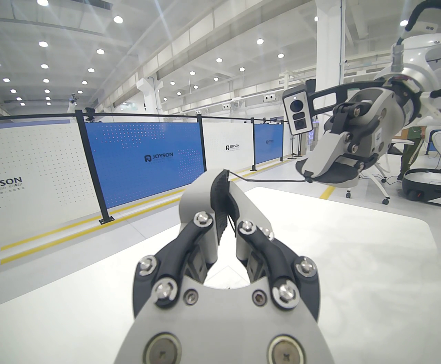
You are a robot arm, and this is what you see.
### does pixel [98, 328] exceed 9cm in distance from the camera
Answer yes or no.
yes

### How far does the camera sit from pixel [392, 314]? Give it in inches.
roughly 8in

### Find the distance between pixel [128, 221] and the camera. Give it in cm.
roughly 178cm

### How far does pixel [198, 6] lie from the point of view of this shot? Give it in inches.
roughly 125in

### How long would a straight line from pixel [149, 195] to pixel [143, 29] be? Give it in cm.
roughly 395cm

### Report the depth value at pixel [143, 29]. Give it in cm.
roughly 347cm

